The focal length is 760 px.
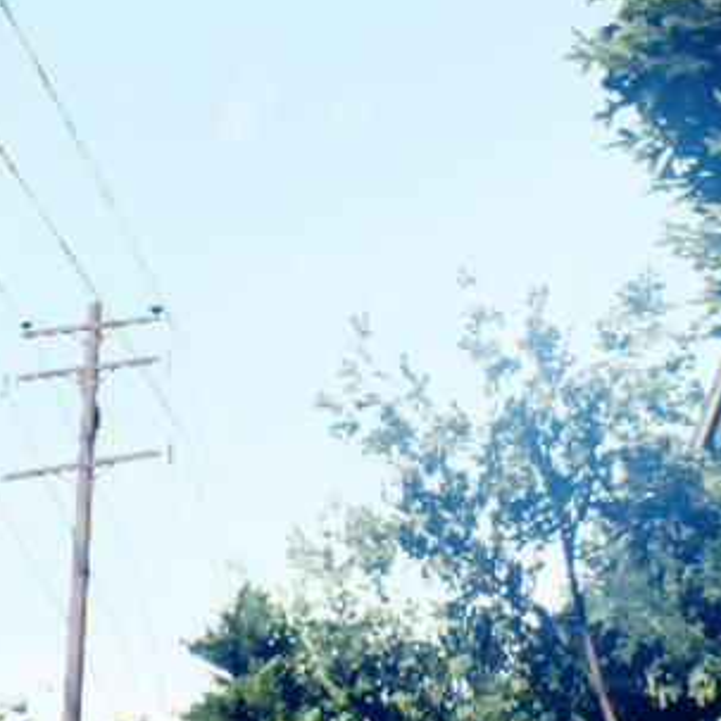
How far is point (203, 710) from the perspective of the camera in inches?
1270

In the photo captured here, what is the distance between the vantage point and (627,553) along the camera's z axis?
53.3 m

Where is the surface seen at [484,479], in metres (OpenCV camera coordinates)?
(5.17, 4.72, 30.31)

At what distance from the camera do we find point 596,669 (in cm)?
2876

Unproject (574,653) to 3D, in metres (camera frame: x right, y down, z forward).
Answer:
(8.74, 11.65, 29.91)

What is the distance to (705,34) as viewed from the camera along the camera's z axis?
11.6 m

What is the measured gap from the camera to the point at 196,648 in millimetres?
32543

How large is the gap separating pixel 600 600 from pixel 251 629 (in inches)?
1036

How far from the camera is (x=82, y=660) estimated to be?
32.5 feet

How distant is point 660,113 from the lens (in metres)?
13.2

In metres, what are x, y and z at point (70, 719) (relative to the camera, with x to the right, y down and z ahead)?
(-3.18, 4.07, 9.48)

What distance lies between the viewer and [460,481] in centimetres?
2997

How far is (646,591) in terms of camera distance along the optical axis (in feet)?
157

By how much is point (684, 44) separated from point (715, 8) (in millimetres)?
703
